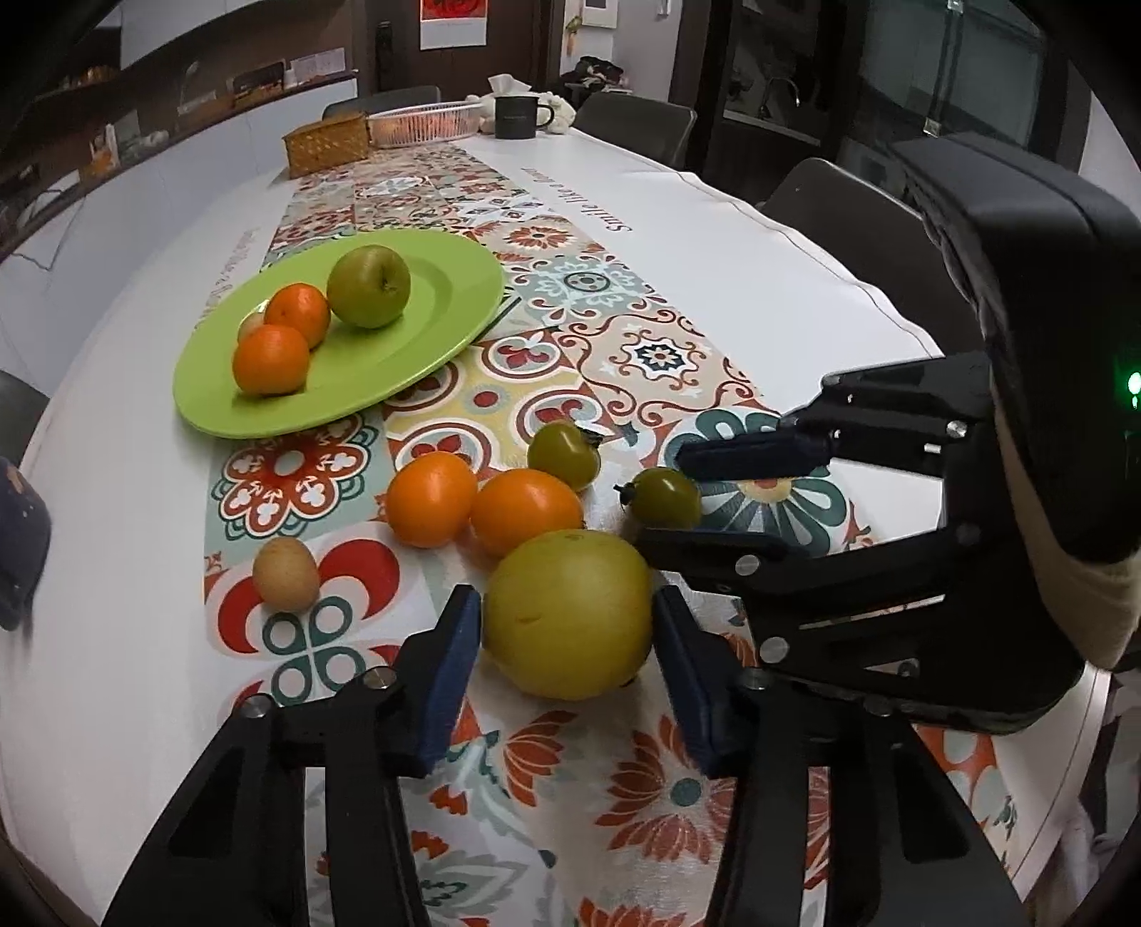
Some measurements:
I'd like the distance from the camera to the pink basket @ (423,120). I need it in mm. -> The camera is 600 mm from the pink basket @ (423,120).
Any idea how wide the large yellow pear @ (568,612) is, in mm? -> Best guess: 43 mm.
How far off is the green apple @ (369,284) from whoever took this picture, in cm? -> I'd say 19.9 cm.
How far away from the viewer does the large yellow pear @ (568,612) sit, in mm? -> I'd say 100 mm.
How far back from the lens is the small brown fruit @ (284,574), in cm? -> I'd say 12.4 cm.
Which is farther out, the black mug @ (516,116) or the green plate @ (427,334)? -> My answer is the black mug.
